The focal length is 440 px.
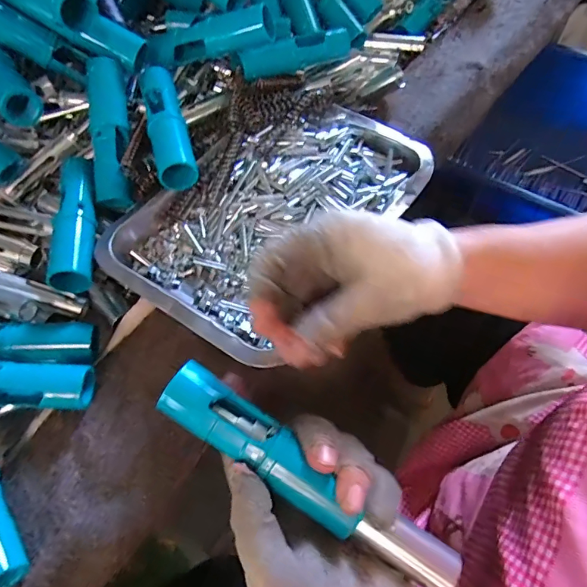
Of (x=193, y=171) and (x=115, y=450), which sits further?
(x=193, y=171)

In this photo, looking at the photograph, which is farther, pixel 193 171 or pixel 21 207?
pixel 21 207

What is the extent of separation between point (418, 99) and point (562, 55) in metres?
0.412

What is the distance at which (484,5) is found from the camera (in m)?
0.552

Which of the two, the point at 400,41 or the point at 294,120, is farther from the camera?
the point at 400,41

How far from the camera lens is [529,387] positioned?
46.1 cm

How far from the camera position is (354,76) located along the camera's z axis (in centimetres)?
46.5

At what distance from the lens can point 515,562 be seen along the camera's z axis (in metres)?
0.234

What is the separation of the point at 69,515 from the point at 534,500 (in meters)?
0.275

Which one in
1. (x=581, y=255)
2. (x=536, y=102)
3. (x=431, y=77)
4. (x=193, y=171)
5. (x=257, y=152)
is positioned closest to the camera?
(x=581, y=255)

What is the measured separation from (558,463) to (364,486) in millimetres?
114

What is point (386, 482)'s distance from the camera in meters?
0.228

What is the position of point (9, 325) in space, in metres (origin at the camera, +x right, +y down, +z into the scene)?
(-0.201, 0.023, 0.313)

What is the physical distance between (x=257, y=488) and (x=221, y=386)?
0.181 ft

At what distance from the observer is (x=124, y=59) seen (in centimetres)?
38.2

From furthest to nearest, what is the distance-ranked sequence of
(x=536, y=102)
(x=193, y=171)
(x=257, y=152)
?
(x=536, y=102), (x=257, y=152), (x=193, y=171)

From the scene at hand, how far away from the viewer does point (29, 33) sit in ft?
1.200

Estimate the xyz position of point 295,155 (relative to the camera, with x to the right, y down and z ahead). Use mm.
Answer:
(2, -118, 378)

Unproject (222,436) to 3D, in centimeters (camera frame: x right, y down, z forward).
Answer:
(-3.7, 7.4, 22.9)

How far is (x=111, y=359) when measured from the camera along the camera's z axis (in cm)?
32.4

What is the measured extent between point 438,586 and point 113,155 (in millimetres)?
367

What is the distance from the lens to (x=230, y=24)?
39.1 cm

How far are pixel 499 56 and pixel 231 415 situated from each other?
1.650 feet
